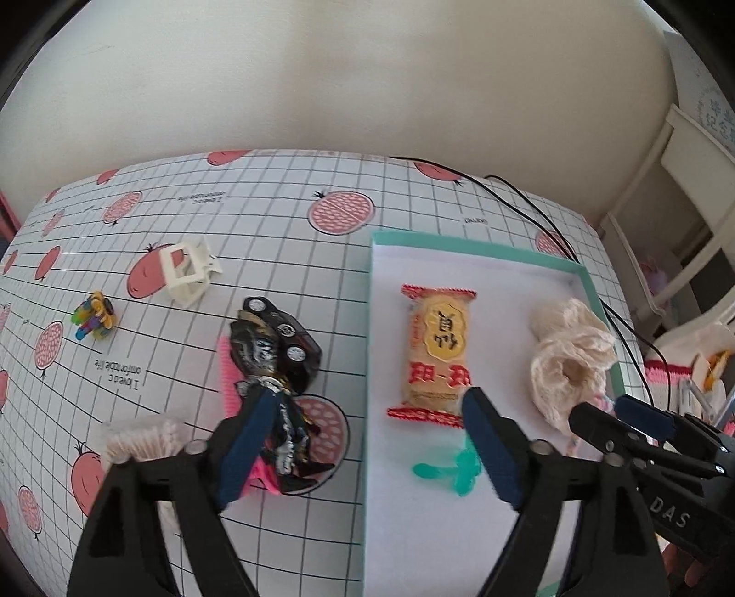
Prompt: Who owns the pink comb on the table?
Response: Can't tell from the photo

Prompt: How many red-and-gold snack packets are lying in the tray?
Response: Just one

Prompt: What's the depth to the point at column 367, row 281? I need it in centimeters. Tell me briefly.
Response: 23 cm, roughly.

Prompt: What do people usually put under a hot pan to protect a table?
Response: A trivet or heatproof mat

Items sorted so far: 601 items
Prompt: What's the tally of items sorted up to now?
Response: So far, 601 items have been sorted.

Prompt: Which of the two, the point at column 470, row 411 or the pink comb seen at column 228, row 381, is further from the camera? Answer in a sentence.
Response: The more distant is the pink comb seen at column 228, row 381.

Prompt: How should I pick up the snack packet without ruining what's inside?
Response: Grip it gently by its sealed end so the contents don't get crushed.

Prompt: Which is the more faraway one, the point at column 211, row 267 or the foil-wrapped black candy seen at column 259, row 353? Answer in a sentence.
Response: The point at column 211, row 267 sits farther back.

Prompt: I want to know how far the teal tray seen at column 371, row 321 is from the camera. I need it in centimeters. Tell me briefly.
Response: Looks like 19 cm.

